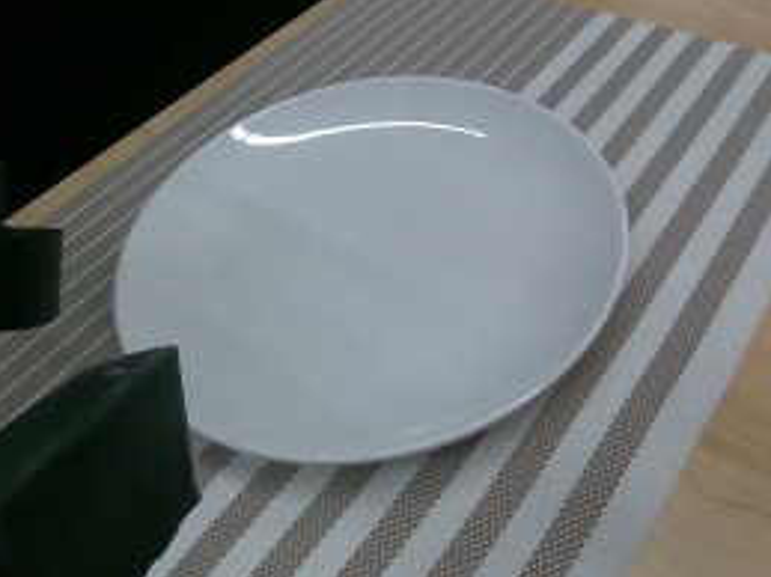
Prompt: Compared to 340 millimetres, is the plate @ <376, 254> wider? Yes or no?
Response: no

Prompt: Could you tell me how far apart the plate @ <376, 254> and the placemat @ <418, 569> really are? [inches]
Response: 5.2 inches

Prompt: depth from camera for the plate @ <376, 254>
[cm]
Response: 27.1 centimetres

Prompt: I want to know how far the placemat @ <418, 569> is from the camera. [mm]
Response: 194 millimetres

